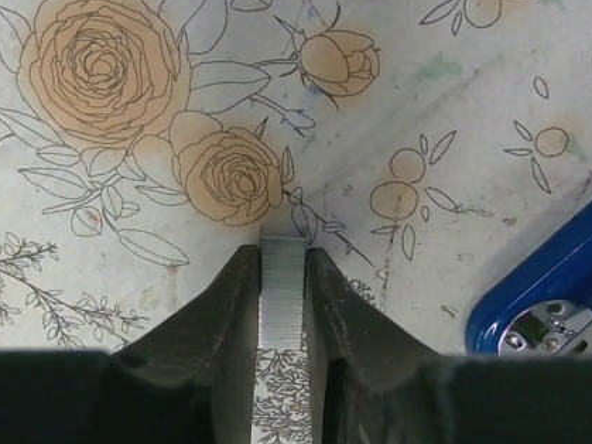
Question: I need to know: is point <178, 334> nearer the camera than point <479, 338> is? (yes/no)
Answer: Yes

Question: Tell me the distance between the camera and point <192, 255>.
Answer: Looking through the camera, point <192, 255> is about 0.152 m away.

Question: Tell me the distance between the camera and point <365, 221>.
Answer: Measured from the camera, point <365, 221> is 0.149 m away.

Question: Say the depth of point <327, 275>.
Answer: The scene depth at point <327, 275> is 0.119 m.

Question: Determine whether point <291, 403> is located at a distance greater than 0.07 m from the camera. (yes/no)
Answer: Yes

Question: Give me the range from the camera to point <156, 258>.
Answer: Point <156, 258> sits 0.153 m from the camera.

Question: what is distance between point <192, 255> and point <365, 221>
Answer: The distance separating point <192, 255> and point <365, 221> is roughly 0.048 m.

